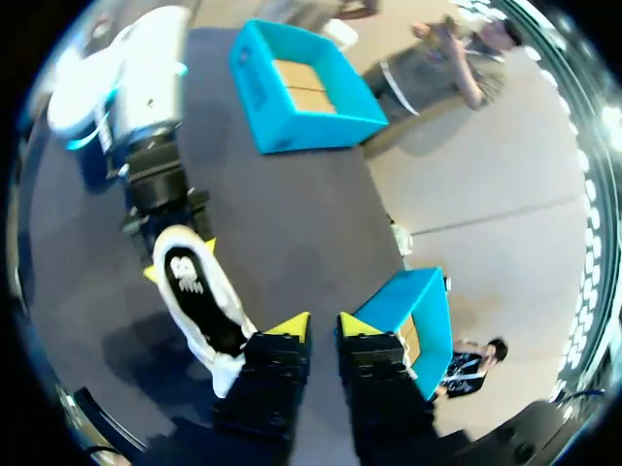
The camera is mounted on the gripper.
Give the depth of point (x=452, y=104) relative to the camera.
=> 0.935 m
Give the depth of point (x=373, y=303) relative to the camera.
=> 0.476 m
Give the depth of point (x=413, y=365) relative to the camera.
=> 0.588 m
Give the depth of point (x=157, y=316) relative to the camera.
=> 0.221 m
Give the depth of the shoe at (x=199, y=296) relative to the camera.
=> 0.232 m
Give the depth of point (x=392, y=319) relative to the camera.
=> 0.371 m
